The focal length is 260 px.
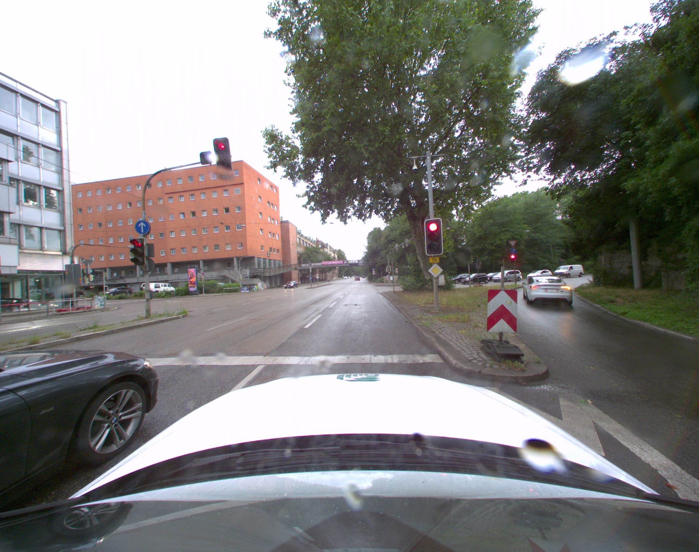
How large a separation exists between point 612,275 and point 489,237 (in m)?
39.6

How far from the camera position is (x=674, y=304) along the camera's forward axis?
384 inches

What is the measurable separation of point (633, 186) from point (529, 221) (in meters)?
59.8

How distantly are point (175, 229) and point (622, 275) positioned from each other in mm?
72503

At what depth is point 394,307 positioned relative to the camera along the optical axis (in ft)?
40.4

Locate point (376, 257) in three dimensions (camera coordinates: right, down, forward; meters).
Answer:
(5.47, -4.11, 64.32)

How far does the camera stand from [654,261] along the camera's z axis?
1631 centimetres

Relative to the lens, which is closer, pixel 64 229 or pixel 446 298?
pixel 446 298

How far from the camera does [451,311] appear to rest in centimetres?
929

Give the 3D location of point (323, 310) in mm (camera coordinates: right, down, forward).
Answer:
(-1466, 1686, 12541)

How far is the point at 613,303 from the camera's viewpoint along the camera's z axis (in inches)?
469

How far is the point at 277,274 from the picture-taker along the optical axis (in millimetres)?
69977

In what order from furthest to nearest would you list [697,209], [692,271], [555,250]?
[555,250], [692,271], [697,209]

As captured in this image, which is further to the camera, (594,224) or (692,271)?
(594,224)

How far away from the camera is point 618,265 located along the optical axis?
1807cm

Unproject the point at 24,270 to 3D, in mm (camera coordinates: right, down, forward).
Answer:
(-25807, -303, 20467)

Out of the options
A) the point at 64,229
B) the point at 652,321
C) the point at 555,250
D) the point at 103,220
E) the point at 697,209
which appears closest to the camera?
the point at 697,209

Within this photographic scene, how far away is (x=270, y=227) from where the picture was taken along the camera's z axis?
6755 centimetres

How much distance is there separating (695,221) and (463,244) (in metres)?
56.9

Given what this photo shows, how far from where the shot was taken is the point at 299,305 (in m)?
15.2

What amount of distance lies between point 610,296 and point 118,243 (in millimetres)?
84362

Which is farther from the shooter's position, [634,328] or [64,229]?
[64,229]

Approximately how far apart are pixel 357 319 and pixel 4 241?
24.8 meters
